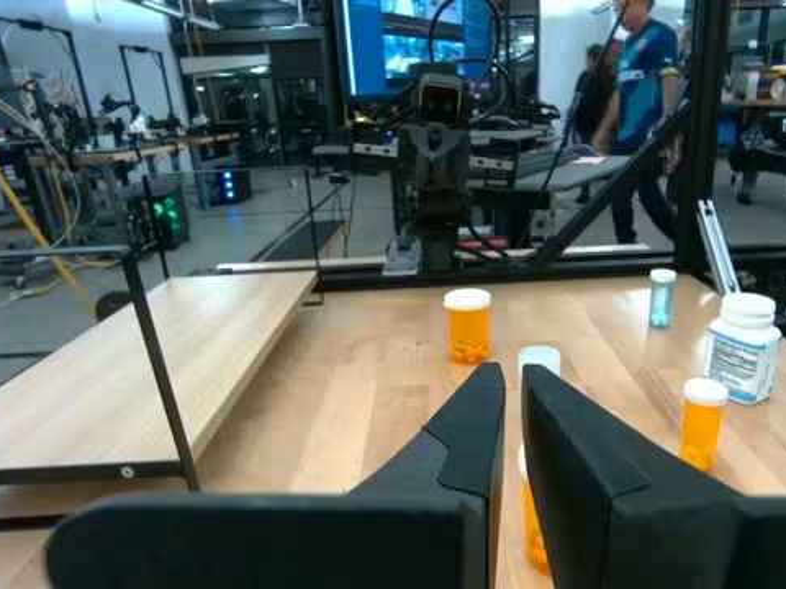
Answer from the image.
After giving the photo a quarter turn to the left, is the gripper below or above the bottle seen at (740, 360)?
=> Below.
Which of the gripper's sides, right or left, faces the cap seen at (704, 391) from the wrist camera's view?
=> Right.
Looking through the wrist camera, on which side of the gripper would you find the cap seen at (704, 391): right or left?
=> Right.
To move the bottle seen at (740, 360) toward the middle of the image, do I slide it right or left?
=> Left.
